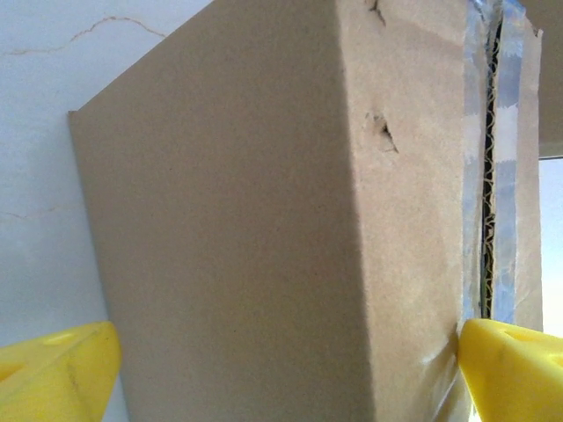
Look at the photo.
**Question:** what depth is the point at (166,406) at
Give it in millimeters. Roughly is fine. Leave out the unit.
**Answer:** 143

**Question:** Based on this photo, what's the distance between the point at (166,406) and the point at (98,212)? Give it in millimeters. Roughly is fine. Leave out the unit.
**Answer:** 90

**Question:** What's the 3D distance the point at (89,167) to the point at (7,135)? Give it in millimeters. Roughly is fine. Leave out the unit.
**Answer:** 36

